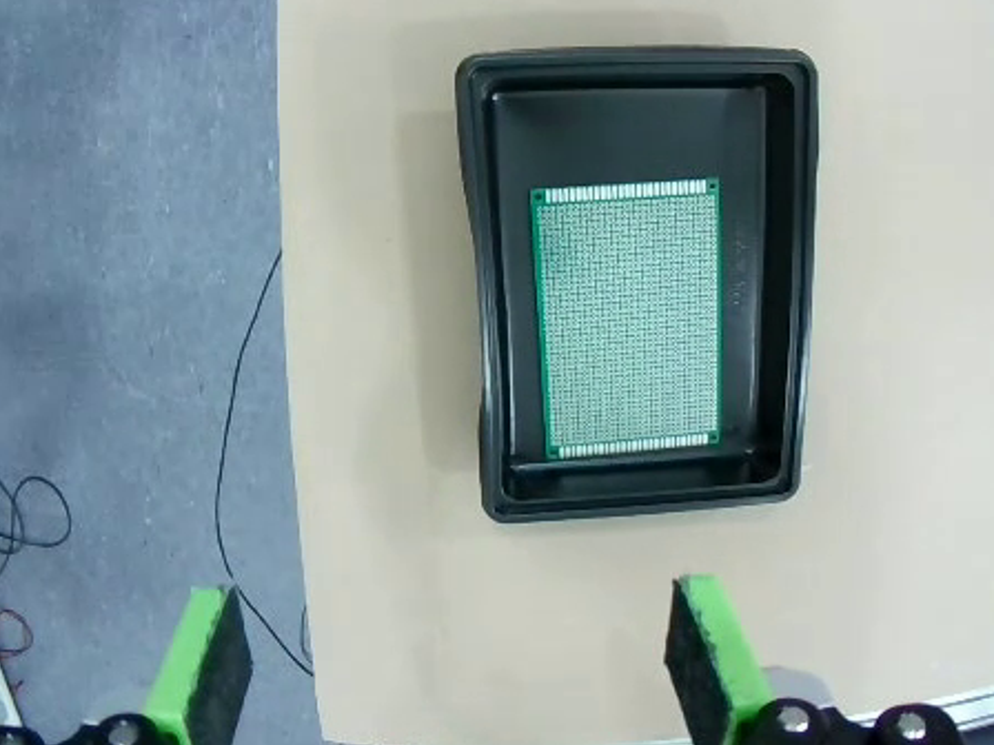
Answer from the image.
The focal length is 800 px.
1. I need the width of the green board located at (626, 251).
approximately 7.8 cm
